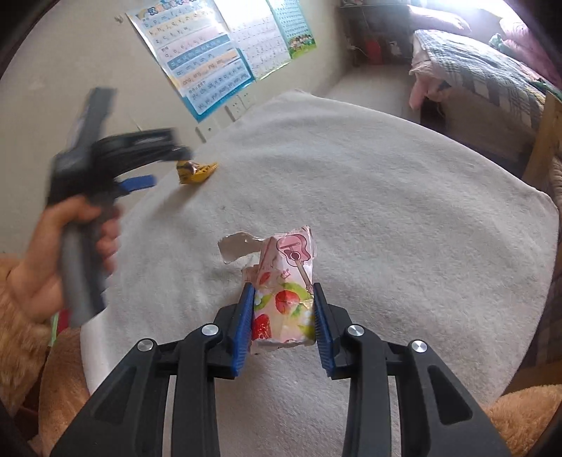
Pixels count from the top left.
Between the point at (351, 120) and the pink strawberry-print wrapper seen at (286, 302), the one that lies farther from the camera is the point at (351, 120).
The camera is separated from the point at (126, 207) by 56.9cm.
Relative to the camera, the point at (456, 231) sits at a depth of 13.3cm.
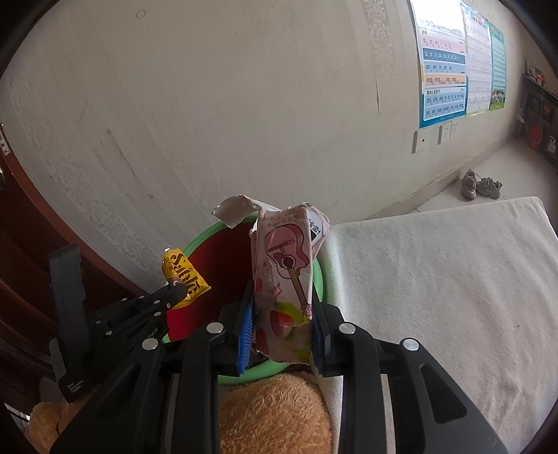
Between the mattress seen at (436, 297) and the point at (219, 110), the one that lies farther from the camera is the point at (219, 110).
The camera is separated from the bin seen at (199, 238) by 34.0cm.
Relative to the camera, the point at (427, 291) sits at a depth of 21.5cm.
